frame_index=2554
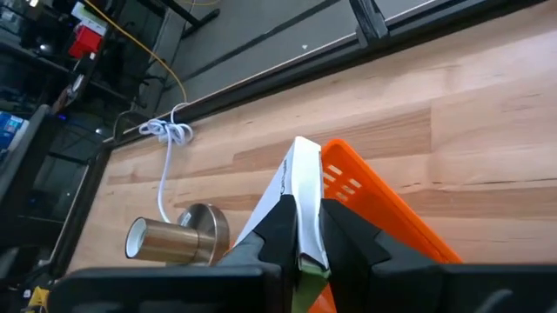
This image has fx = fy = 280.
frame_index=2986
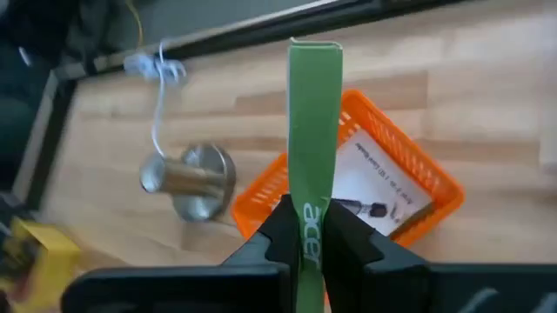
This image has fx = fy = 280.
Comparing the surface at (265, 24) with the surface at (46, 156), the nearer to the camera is the surface at (265, 24).
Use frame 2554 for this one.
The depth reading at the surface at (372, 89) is 0.25 metres.
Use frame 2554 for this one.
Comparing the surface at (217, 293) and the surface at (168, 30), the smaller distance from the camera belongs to the surface at (217, 293).
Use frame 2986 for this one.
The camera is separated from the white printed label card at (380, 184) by 0.23 metres.
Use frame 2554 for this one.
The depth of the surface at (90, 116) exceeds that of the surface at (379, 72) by 2.81 metres.
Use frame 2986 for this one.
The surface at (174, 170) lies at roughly 0.30 metres from the camera.
